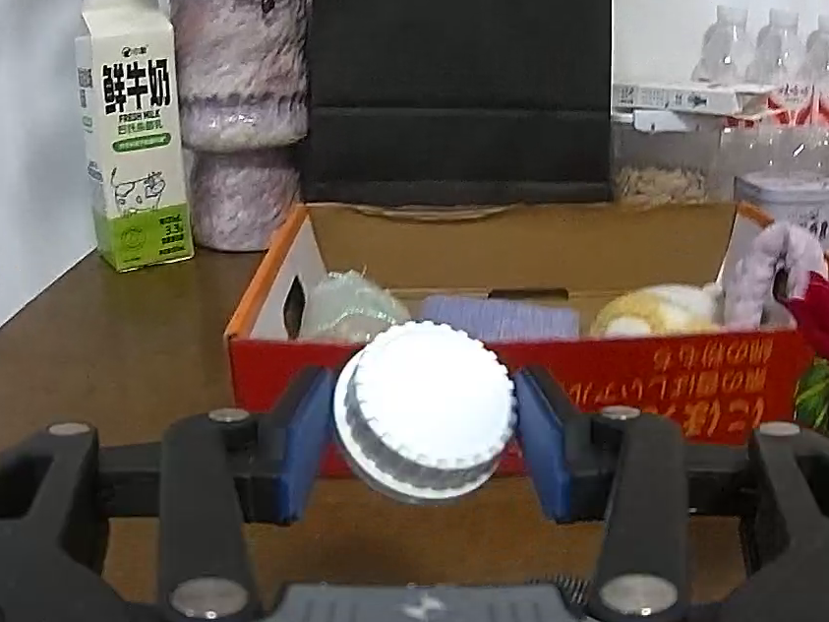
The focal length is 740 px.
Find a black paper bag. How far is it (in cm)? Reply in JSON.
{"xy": [459, 10], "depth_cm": 60.0}
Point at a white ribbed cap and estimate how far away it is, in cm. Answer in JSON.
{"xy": [421, 405], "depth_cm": 14.1}
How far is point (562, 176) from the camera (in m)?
0.63
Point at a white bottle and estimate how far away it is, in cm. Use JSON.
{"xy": [776, 59], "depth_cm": 70.2}
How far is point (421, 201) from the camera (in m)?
0.63
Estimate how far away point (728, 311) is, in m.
0.37
